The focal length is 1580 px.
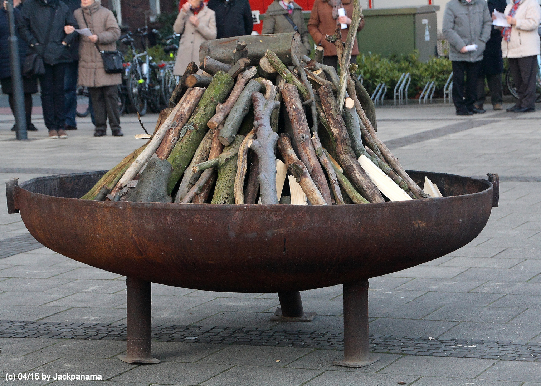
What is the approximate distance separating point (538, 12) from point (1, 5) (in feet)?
27.4

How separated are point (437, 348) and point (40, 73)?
16324mm

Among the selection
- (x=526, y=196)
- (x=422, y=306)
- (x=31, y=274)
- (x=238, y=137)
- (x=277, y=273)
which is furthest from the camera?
(x=526, y=196)

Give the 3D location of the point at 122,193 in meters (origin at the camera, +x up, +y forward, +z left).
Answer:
(0.00, 6.61, 0.62)

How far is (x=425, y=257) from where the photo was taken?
598 cm

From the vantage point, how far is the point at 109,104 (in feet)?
73.2

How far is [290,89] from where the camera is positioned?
673 cm

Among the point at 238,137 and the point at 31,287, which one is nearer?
the point at 238,137

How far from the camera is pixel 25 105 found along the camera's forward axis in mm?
24970

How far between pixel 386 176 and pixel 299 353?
2.83 feet

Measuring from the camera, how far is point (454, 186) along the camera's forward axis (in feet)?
24.9

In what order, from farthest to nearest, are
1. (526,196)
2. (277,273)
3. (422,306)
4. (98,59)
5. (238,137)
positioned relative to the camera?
(98,59)
(526,196)
(422,306)
(238,137)
(277,273)

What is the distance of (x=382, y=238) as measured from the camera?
18.2 ft

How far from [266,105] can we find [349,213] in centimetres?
125

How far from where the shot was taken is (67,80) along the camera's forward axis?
24939 mm

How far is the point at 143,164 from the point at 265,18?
18.6 m

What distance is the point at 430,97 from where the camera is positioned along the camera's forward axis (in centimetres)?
3137

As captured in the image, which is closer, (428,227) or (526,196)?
(428,227)

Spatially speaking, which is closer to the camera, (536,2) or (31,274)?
(31,274)

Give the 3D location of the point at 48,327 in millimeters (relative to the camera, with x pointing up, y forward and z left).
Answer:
(-628, 7360, 1037)

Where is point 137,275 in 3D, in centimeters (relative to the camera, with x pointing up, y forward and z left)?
(-31, 598, 50)

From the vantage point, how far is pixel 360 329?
20.2ft

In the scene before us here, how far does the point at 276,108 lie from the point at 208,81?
61cm
